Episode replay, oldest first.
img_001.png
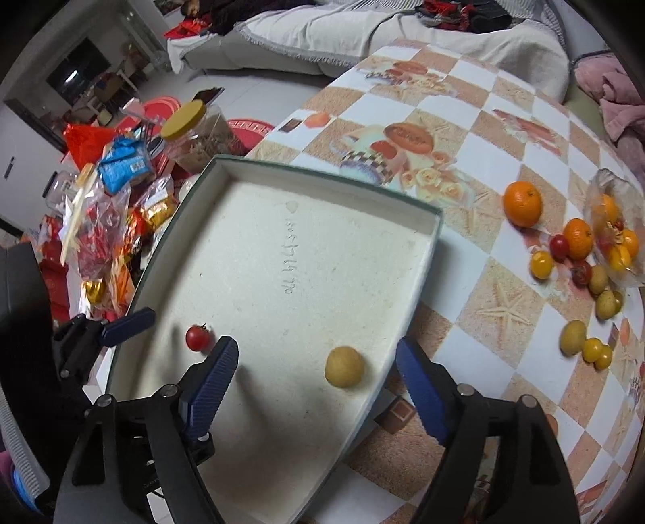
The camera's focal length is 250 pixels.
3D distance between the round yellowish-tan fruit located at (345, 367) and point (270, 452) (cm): 9.5
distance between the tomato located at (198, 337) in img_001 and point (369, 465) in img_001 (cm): 16.0
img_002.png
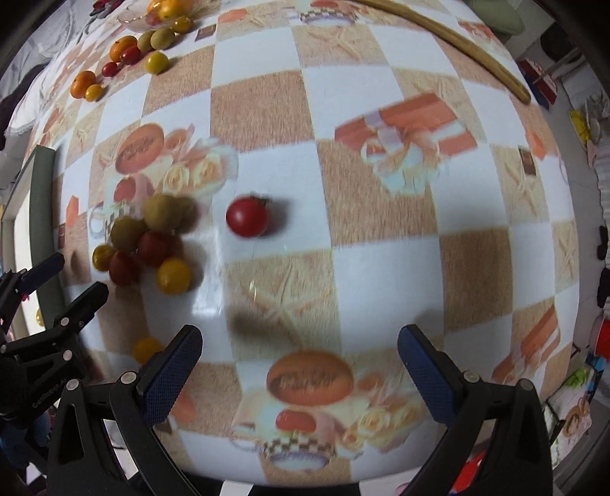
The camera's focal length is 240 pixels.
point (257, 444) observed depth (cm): 12.9
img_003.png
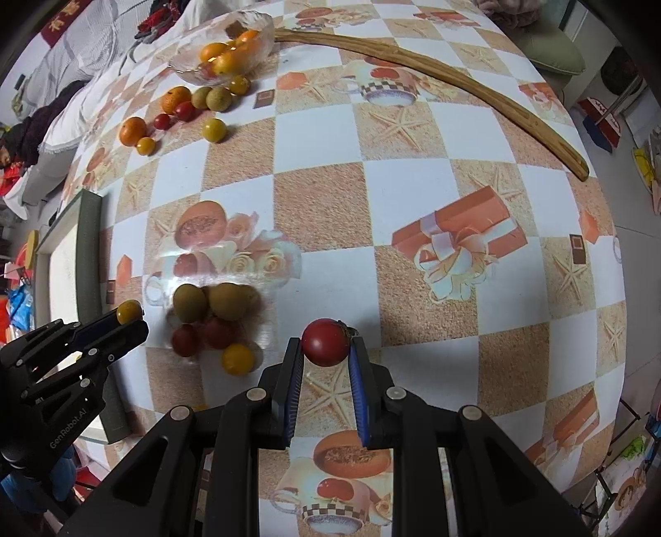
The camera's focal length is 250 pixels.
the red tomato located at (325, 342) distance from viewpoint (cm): 10.4
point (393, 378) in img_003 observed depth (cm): 14.9
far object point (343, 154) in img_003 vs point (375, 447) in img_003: point (343, 154) in img_003
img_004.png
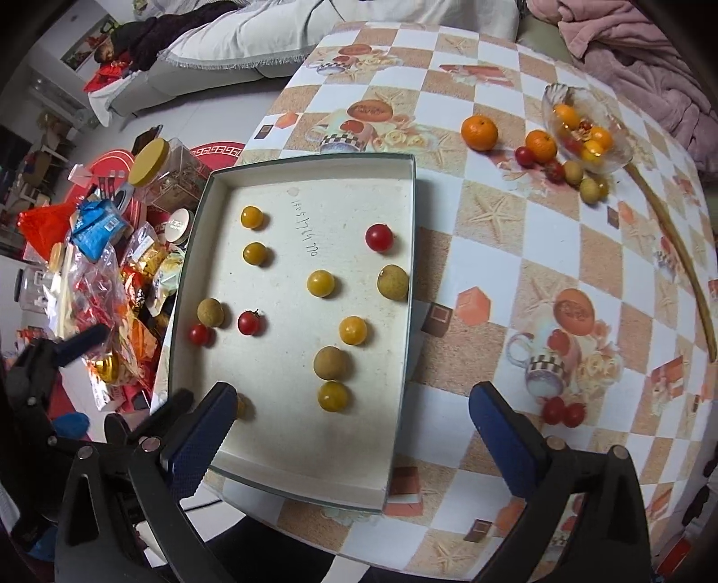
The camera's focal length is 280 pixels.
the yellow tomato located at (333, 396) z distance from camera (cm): 20.1
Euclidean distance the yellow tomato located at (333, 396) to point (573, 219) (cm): 28.4
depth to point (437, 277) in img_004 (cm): 22.2
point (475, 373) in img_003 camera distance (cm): 14.0
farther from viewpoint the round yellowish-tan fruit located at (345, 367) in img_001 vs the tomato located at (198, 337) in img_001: tomato
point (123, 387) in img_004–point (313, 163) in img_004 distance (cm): 71.3
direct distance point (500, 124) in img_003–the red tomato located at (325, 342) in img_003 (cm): 23.3
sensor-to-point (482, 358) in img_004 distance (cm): 20.4
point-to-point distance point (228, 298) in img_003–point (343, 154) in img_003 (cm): 13.0
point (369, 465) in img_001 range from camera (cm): 13.7
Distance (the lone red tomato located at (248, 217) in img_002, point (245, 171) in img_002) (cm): 3.7
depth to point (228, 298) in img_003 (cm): 15.2
